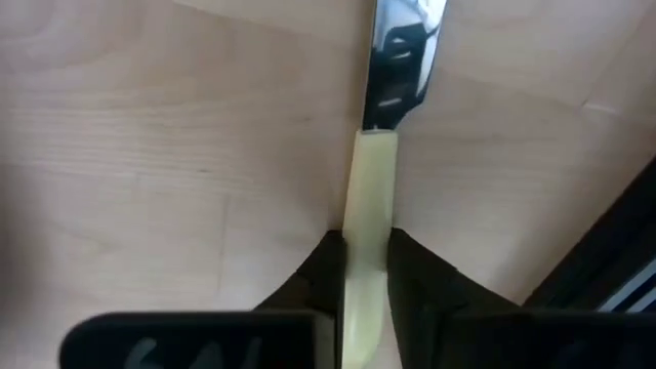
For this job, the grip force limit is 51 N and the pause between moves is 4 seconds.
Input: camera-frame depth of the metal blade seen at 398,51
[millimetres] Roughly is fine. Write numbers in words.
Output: Sixty-six millimetres.
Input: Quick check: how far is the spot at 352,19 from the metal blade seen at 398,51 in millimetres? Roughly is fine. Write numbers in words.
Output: Eleven millimetres.
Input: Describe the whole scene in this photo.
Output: A knife with a pale yellow-green handle and a shiny metal blade lies on light wood, with its blade pointing toward the top of the photo. Black gripper fingers are on either side of the handle near the bottom. A dark object with a silvery stripe is partly visible at the right edge.
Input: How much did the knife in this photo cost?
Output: The photo can't tell us what the knife cost.
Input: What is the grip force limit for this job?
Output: 51 N
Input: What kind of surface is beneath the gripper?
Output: A light wooden surface
